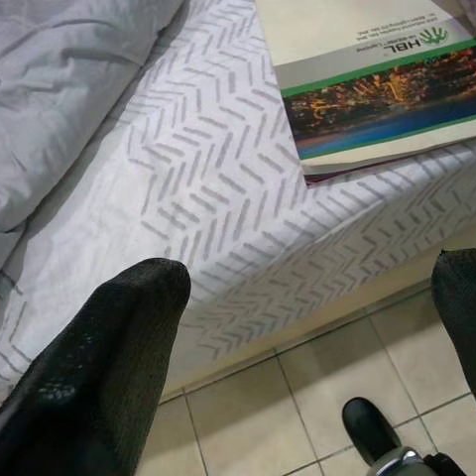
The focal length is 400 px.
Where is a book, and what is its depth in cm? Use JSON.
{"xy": [385, 79], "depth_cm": 37.8}
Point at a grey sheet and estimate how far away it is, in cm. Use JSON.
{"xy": [50, 63], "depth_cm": 37.3}
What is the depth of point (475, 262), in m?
0.09
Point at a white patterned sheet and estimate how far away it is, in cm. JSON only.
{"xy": [188, 178], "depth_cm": 37.6}
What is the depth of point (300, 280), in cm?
42.0
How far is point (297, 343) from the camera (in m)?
0.76
